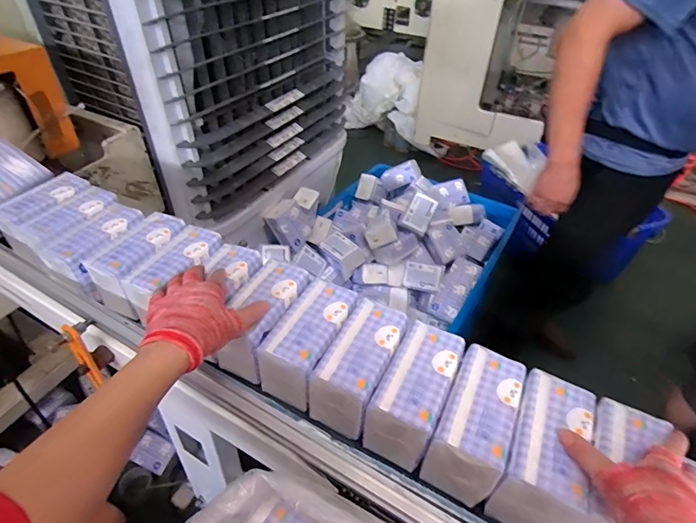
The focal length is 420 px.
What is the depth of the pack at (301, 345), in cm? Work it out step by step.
Endpoints: (327, 282), (274, 397)
Actual span ≈ 14.5 cm
Span in pixels = sqrt((327 - 274)^2 + (397 - 282)^2) = 127 px
Distance = focal length * actual span / span in pixels = 420 * 14.5 / 127 = 48.0 cm
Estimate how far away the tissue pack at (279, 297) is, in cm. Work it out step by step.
Endpoints: (284, 262), (229, 372)
Actual span ≈ 14.9 cm
Span in pixels = sqrt((284 - 229)^2 + (372 - 262)^2) = 123 px
Distance = focal length * actual span / span in pixels = 420 * 14.9 / 123 = 50.9 cm
